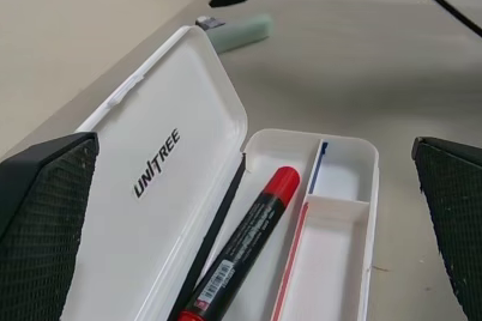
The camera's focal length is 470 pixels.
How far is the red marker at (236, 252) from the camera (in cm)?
23.5
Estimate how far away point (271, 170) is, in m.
0.304
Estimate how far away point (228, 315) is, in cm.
22.3
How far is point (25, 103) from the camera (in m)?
0.415
